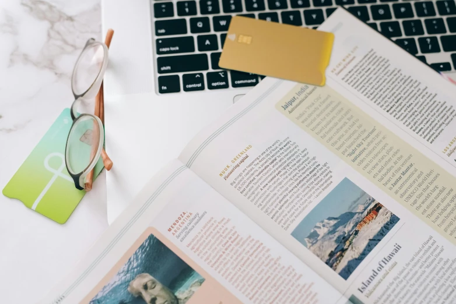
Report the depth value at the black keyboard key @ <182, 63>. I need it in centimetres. 50.6cm
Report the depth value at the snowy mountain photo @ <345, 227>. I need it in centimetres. 46.4cm
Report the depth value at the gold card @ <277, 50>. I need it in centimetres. 51.2cm
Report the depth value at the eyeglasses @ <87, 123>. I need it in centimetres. 49.1cm
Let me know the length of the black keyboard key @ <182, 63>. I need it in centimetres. 4.0cm
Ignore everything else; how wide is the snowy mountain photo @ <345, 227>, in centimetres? 5.3cm
